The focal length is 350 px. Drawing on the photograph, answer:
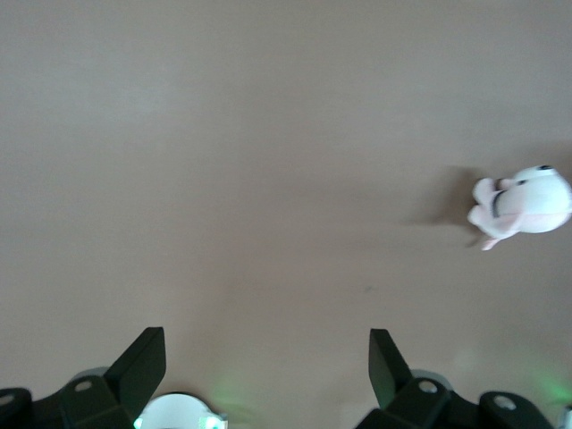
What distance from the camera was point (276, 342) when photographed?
2.396 ft

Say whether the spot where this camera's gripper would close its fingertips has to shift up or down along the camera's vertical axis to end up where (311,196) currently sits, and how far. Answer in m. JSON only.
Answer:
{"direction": "up", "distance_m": 0.105}

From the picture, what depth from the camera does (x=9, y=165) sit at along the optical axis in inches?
23.18

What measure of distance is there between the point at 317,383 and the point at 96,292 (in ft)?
1.637

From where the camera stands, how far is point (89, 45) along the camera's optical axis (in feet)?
1.846

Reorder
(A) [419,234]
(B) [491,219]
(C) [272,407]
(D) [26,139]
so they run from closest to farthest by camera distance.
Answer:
(D) [26,139] < (B) [491,219] < (A) [419,234] < (C) [272,407]

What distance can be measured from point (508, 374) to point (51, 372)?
1016 millimetres

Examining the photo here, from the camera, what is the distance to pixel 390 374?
0.115m

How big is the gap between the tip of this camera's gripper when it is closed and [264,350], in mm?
609

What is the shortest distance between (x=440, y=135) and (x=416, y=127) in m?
0.052

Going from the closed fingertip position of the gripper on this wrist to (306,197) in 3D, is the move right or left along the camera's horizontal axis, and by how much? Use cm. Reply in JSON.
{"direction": "right", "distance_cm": 4.3}

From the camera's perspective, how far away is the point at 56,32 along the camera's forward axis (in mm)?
553

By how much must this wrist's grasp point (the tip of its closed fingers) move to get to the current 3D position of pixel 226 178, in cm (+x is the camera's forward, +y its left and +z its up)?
(47.6, 10.5, 13.6)

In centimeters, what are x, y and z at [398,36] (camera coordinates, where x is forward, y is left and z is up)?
(62.0, -19.7, 32.9)

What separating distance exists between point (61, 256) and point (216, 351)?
0.351 m

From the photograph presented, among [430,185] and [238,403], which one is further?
[238,403]

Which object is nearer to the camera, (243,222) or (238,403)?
(243,222)

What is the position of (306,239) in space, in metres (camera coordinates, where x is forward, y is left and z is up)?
(0.686, -0.034, -0.041)

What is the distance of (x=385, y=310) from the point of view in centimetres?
74.5

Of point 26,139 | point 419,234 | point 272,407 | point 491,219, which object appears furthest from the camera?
point 272,407

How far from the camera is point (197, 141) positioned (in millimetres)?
619

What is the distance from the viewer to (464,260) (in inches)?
29.23

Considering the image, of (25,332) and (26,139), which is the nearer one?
(26,139)

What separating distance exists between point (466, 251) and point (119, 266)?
70.8 cm

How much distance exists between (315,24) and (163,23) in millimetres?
256

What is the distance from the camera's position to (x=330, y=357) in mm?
754

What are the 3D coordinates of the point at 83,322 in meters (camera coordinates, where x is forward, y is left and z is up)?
(0.668, 0.399, -0.202)
